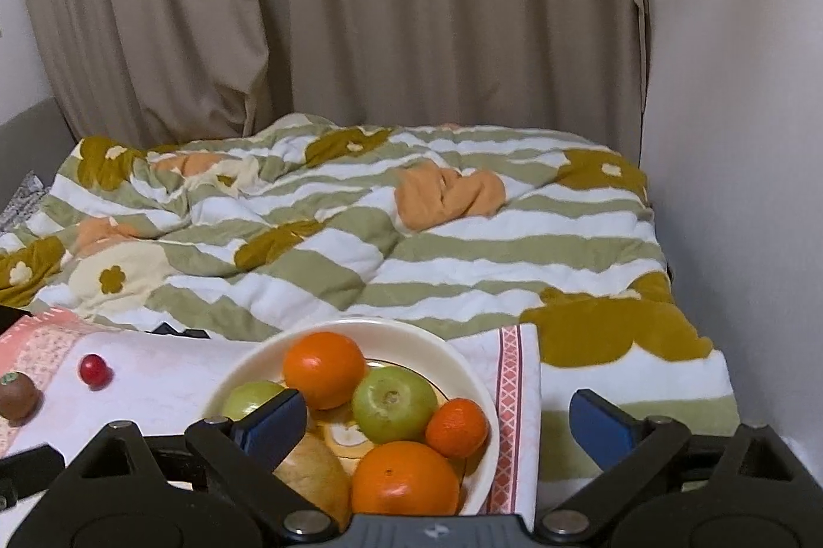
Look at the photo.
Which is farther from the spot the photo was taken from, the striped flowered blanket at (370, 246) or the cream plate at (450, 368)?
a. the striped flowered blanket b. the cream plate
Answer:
a
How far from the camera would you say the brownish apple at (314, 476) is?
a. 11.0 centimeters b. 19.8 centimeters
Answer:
b
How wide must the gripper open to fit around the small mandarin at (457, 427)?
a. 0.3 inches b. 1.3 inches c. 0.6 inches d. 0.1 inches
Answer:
b
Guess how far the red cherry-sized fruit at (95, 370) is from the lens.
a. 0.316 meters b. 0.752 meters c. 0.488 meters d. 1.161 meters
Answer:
a
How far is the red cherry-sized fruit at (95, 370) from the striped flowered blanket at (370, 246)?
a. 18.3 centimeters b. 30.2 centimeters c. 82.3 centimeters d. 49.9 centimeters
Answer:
d
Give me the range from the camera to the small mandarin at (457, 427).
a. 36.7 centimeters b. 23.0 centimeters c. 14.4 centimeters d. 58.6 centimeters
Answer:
b
